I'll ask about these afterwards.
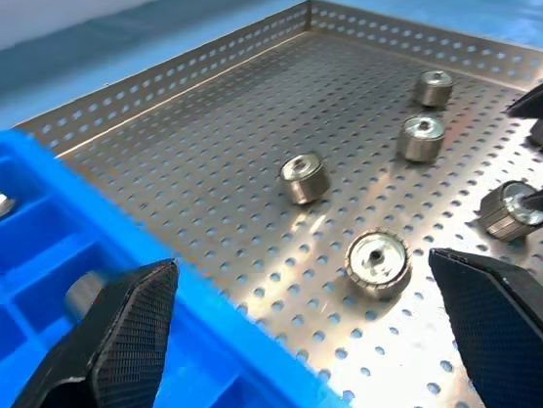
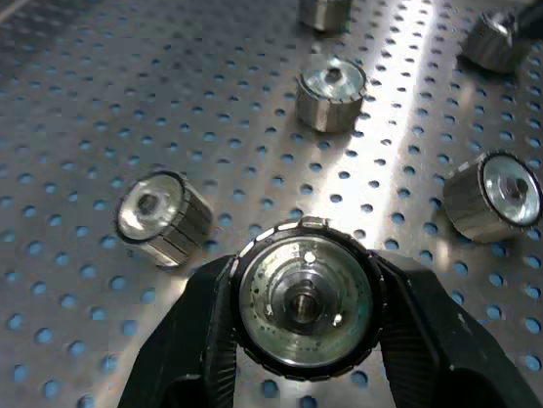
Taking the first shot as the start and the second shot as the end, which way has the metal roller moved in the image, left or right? left
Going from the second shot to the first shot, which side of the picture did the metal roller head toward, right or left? right
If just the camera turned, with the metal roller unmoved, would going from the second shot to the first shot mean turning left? yes
